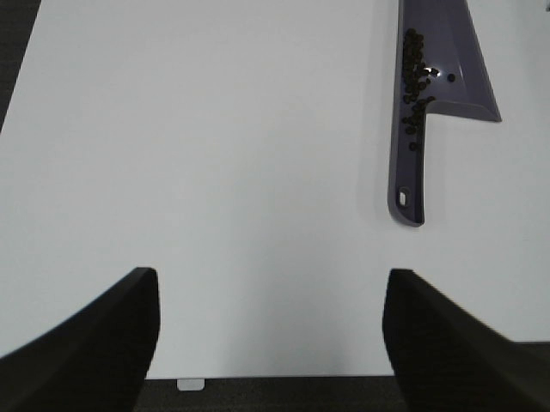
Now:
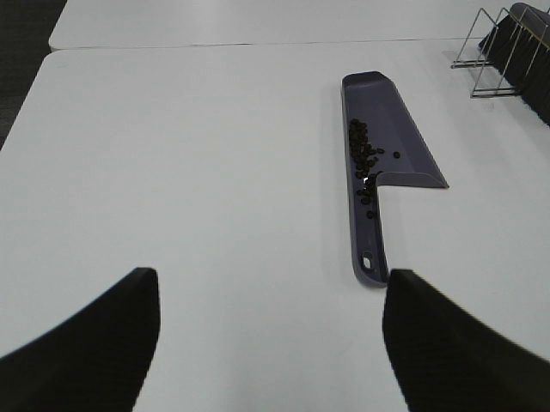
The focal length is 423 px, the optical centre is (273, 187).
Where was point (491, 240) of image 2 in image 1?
[535, 184]
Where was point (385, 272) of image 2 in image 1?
[420, 212]
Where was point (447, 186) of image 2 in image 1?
[500, 120]
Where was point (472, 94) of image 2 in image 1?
[547, 7]
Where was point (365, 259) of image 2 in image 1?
[402, 194]
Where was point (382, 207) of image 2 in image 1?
[428, 137]
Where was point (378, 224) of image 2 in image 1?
[421, 159]
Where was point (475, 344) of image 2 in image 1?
on the gripper
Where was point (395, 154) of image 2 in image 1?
[450, 76]
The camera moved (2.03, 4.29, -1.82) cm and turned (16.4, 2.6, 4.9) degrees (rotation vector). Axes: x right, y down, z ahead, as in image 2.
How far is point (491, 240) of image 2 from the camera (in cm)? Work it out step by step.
In image 1: (535, 184)
Lens distortion: small
Corrected for the turn = (535, 184) rotated by (-16.4, -2.6, -4.9) degrees = (521, 284)
Disparity in y = 284 − 240 = 44 px
Pixels from centre = 284 − 187 = 97 px
Depth = (focal length × move down − pixels from centre × move ahead) ÷ disparity = (423 × 4.29 − 97 × (-1.82)) ÷ 44 = (1814.67 − (-176.54)) ÷ 44 = 1991.21 ÷ 44 = 45.3 cm
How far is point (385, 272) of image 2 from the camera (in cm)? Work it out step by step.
In image 1: (420, 212)
Lens distortion: small
Corrected for the turn = (420, 212) rotated by (-16.4, -2.6, -4.9) degrees = (413, 325)
Disparity in y = 325 − 272 = 53 px
Pixels from centre = 325 − 187 = 138 px
Depth = (focal length × move down − pixels from centre × move ahead) ÷ disparity = (423 × 4.29 − 138 × (-1.82)) ÷ 53 = (1814.67 − (-251.16)) ÷ 53 = 2065.83 ÷ 53 = 39.0 cm
